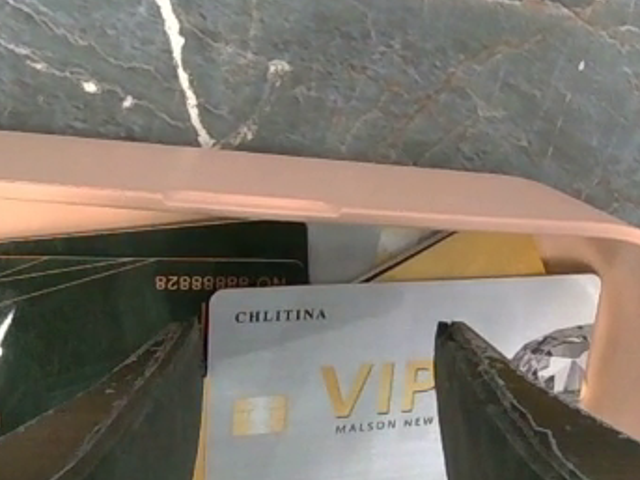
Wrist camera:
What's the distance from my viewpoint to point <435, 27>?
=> Close to 15.8 centimeters.
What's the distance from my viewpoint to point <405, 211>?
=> Close to 12.2 centimeters.
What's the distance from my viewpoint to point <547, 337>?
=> Close to 17.6 centimeters.
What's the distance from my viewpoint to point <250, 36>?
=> Close to 15.0 centimeters.
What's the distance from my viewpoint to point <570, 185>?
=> Close to 17.8 centimeters.
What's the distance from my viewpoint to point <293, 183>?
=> Close to 12.9 centimeters.
